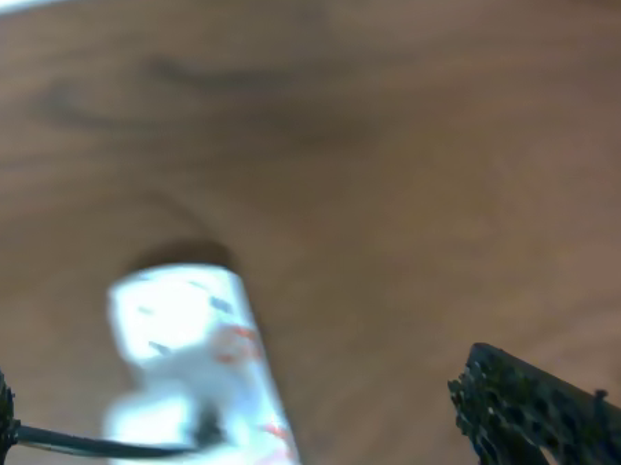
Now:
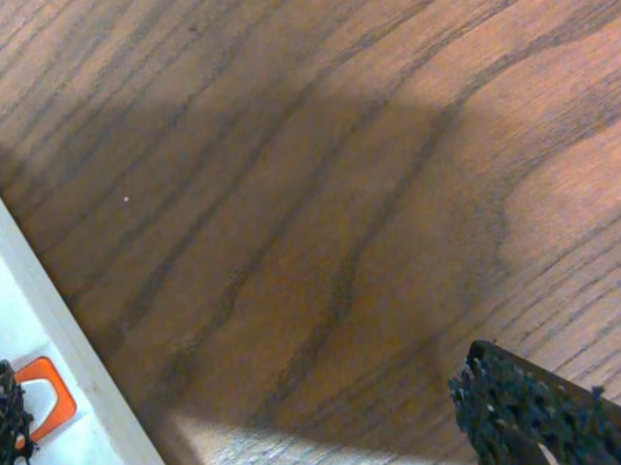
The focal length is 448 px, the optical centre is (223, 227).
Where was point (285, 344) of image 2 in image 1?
[373, 453]
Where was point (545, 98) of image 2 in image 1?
hidden
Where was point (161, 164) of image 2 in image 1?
[340, 352]
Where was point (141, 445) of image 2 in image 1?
out of view
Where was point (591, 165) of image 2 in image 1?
hidden
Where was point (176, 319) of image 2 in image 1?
[328, 427]
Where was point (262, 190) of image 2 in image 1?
[381, 381]
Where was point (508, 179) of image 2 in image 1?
hidden
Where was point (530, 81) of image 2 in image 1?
hidden
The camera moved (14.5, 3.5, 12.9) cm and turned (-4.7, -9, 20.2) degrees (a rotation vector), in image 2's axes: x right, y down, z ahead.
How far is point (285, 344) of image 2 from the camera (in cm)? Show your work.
Match in image 1: (373, 453)
Lens distortion: small
Without the rotation = (373, 453) rotated by (4.7, 9, -20.2) degrees = (516, 345)
Shift in x = 516 - 285 = 231 px
Pixels from centre = 516 - 223 = 293 px
Depth = (focal length × move right - pixels from centre × move ahead) / shift = (448 × 14.5 - 293 × 12.9) / 231 = (6496 - 3779.7) / 231 = 2716.3 / 231 = 11.8 cm
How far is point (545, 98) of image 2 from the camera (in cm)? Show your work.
Match in image 1: hidden, so can't triangulate
Depth ≈ 10.9 cm
